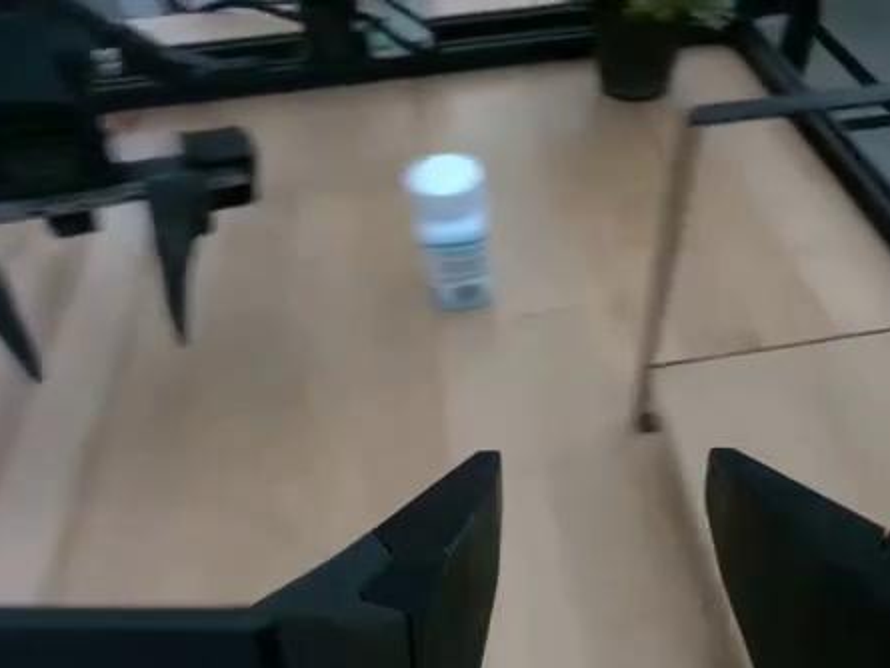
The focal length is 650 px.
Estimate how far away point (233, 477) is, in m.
0.334
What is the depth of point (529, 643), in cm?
28.0
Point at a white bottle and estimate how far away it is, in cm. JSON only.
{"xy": [447, 177], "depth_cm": 35.0}
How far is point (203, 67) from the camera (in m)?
0.556
